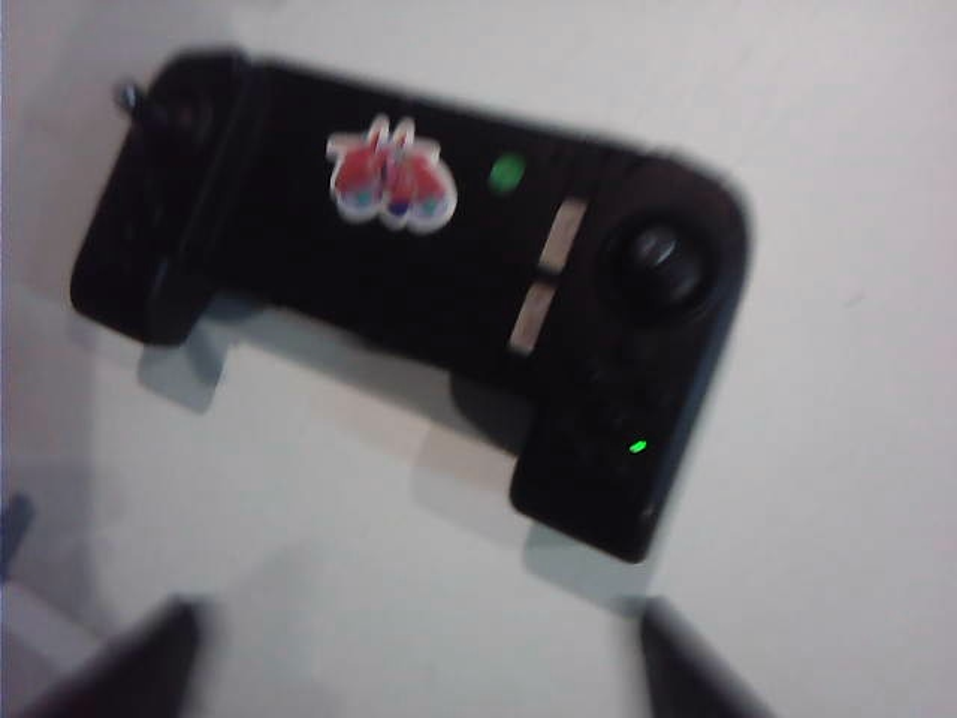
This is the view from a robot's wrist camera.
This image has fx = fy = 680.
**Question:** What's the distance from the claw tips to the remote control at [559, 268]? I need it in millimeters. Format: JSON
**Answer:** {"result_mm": 103}

